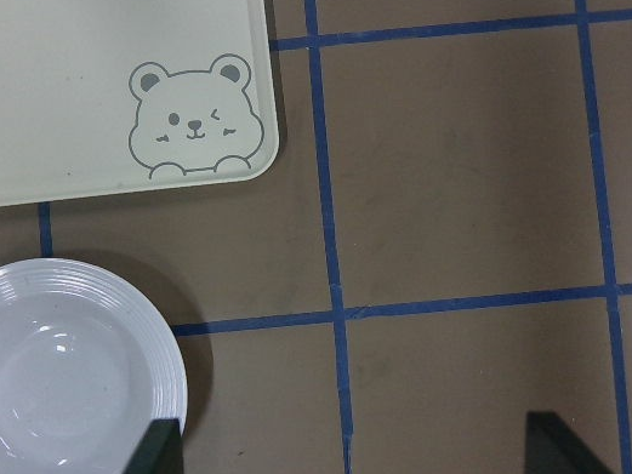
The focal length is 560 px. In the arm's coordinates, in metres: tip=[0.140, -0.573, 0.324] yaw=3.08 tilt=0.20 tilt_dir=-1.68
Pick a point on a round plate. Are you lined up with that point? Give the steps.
Round plate: at (51, 364)
Where the gripper would land: (321, 324)
Gap right in the picture ≈ -0.230 m
Gap up in the picture ≈ -0.026 m
Picture right, in the arm's axes = (cos(yaw), sin(yaw)) = (cos(3.08), sin(3.08)) = (-0.998, 0.062)
Picture up, in the arm's axes = (-sin(yaw), cos(yaw)) = (-0.062, -0.998)
Move = gap right · picture right + gap up · picture up = -0.230 · (-0.998, 0.062) + (-0.026) · (-0.062, -0.998) = (0.231, 0.012) m
New position = tip + move = (0.140, -0.573) + (0.231, 0.012) = (0.371, -0.561) m
Length of the move = √(0.231² + 0.012²) = 0.231 m
Lined up (within 0.02 m)? 0.231 ≥ 0.02, so no
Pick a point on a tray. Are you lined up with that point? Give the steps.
Tray: at (96, 63)
Where the gripper would land: (321, 324)
Gap right in the picture ≈ -0.189 m
Gap up in the picture ≈ 0.230 m
Picture right, in the arm's axes = (cos(yaw), sin(yaw)) = (cos(3.08), sin(3.08)) = (-0.998, 0.062)
Picture up, in the arm's axes = (-sin(yaw), cos(yaw)) = (-0.062, -0.998)
Move = gap right · picture right + gap up · picture up = -0.189 · (-0.998, 0.062) + 0.230 · (-0.062, -0.998) = (0.174, -0.241) m
New position = tip + move = (0.140, -0.573) + (0.174, -0.241) = (0.314, -0.814) m
Length of the move = √(0.174² + (-0.241)²) = 0.297 m
Lined up (within 0.02 m)? 0.297 ≥ 0.02, so no
